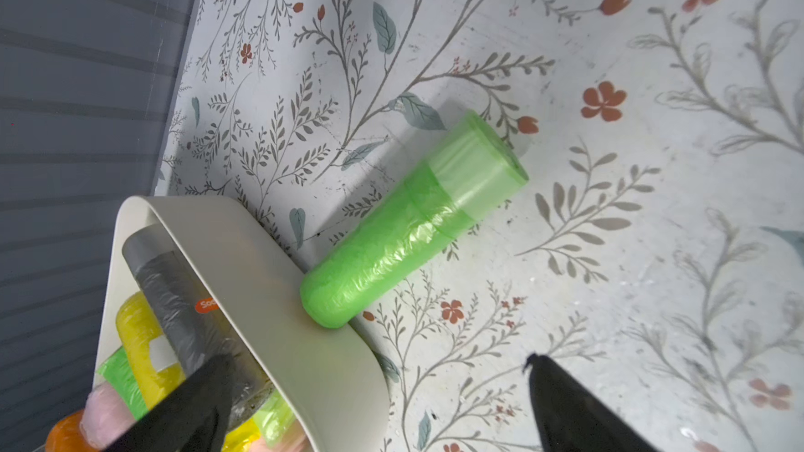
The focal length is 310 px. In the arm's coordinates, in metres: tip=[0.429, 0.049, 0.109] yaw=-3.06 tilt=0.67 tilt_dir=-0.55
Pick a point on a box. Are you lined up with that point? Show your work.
Box: at (263, 272)
Where the gripper would land if lowered straight down: (476, 280)
Error right in the picture ~ -0.135 m
Error up in the picture ~ -0.009 m, ignoring height (the point only appears above the landing spot because of the viewpoint)
Picture right, in the arm's axes = (cos(yaw), sin(yaw)) = (cos(-3.06), sin(-3.06)) = (-0.997, -0.082)
Picture up, in the arm's axes = (-sin(yaw), cos(yaw)) = (0.082, -0.997)
Move = error right * picture right + error up * picture up = -0.135 * (-0.997, -0.082) + (-0.009) * (0.082, -0.997) = (0.134, 0.020) m
Goal = tip + move = (0.429, 0.049) + (0.134, 0.020) = (0.563, 0.069) m
Length of the move = sqrt(0.134**2 + 0.020**2) = 0.135 m
Lined up (within 0.02 m)? 0.135 >= 0.02, so no
